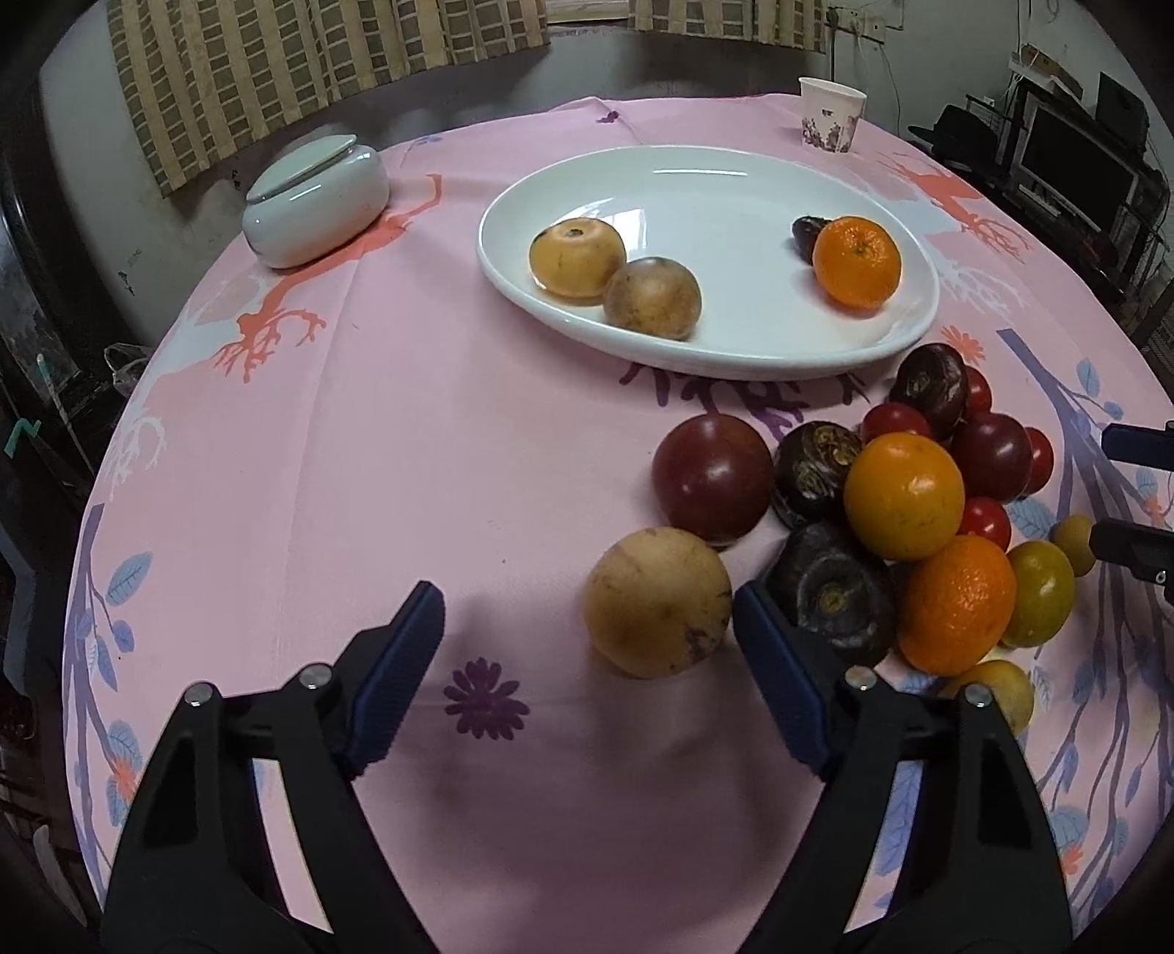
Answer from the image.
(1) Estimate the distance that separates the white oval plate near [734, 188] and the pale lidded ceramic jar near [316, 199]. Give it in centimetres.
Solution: 31.9 cm
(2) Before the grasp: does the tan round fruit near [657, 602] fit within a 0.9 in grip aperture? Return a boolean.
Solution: False
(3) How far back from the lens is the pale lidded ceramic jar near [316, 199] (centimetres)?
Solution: 25.9 cm
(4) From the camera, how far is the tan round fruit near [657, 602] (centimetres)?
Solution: 10.7 cm
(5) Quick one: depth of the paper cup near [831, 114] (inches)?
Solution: 11.6 in
